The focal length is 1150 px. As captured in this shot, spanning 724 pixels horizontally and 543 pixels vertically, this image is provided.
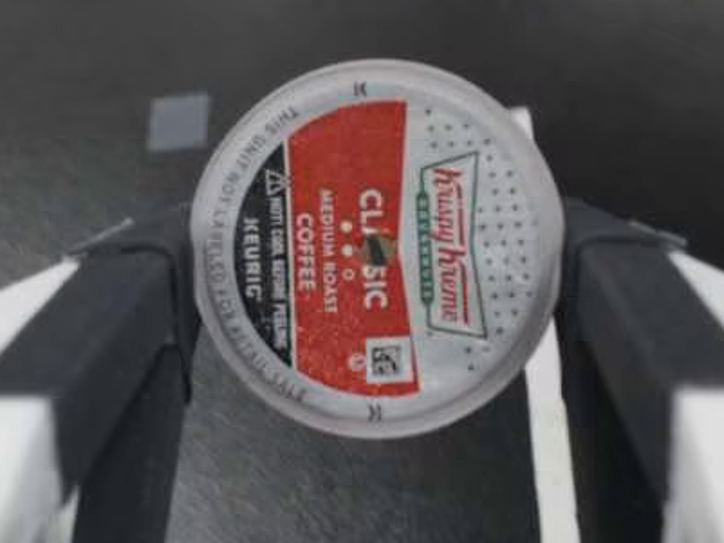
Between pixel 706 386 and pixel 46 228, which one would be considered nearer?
pixel 706 386

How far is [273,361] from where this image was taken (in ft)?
0.393

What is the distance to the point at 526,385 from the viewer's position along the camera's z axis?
11.85 inches

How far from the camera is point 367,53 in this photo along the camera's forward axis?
0.375m

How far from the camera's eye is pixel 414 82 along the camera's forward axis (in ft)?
0.381

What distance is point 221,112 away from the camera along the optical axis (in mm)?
370

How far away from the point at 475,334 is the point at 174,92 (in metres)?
0.279

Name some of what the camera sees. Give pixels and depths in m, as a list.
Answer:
- capsule [380, 249]: 0.118 m

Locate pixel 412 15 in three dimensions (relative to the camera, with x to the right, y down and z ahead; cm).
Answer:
(1.7, -8.5, 38.1)

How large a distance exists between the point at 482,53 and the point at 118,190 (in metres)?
0.123

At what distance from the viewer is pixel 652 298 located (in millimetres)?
89

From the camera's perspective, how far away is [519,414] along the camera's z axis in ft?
0.974

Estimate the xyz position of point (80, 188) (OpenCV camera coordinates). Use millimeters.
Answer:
(-88, -26, 361)

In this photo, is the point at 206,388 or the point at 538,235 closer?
the point at 538,235

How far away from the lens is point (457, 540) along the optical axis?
28.2cm

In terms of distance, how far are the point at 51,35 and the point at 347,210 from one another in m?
0.313

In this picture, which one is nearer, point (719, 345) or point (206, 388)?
point (719, 345)

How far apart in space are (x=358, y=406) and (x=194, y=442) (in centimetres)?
19.4
